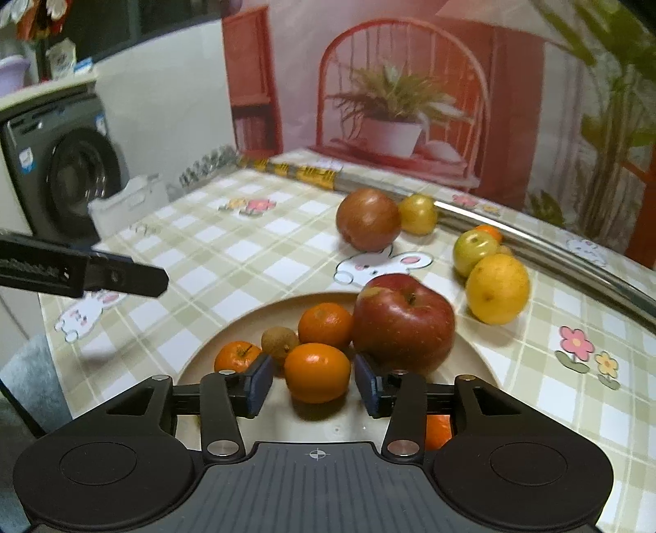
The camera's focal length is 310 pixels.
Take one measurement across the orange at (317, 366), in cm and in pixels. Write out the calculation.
True span ≈ 3.4 cm
Edges: (317, 343), (317, 403)
Span in pixels = 403 - 343 = 60 px
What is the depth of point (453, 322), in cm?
16.1
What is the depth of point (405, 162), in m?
0.652
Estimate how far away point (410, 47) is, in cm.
47.2
